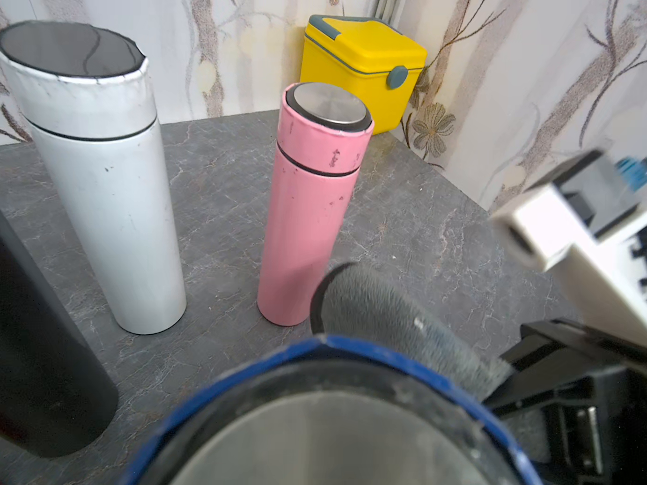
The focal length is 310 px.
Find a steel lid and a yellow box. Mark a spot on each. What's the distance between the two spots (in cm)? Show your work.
Steel lid: pixel (326, 104), depth: about 20.3 cm
Yellow box: pixel (360, 55), depth: about 51.8 cm
Difference in the image plane: about 24.3 cm
Depth difference = 51.8 - 20.3 = 31.5 cm
Total distance = sqrt(difference in the image plane^2 + depth difference^2) = sqrt(24.3^2 + 31.5^2) = 39.8 cm
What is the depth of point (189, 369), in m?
0.29
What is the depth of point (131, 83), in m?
0.16
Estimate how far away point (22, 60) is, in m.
0.14
